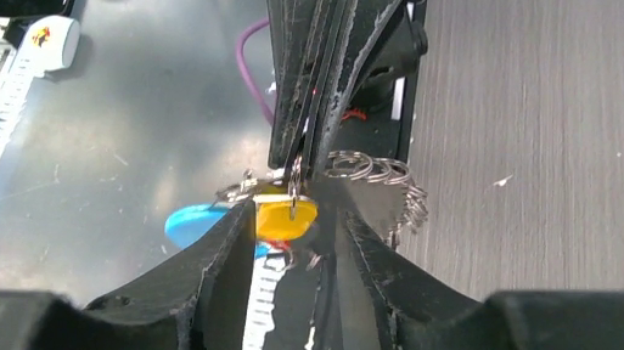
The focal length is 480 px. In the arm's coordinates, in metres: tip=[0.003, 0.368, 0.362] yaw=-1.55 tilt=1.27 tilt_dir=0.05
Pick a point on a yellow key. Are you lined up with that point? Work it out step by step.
Yellow key: at (277, 226)
Where the gripper would land, going straight down: (301, 239)
Gap right in the image ≈ -0.009 m
Gap up in the image ≈ 0.004 m
Image right, in the arm's axes = (cos(yaw), sin(yaw)) = (cos(-1.55), sin(-1.55)) = (0.021, -1.000)
Image up, in the arm's axes = (-sin(yaw), cos(yaw)) = (1.000, 0.021)
Move = gap right × image right + gap up × image up = -0.009 × (0.021, -1.000) + 0.004 × (1.000, 0.021) = (0.004, 0.009) m
Target = tip + move = (0.003, 0.368) + (0.004, 0.009) = (0.007, 0.377) m
Distance to move = √(0.004² + 0.009²) = 0.010 m
Lined up (within 0.02 m)? 0.010 < 0.02, so yes
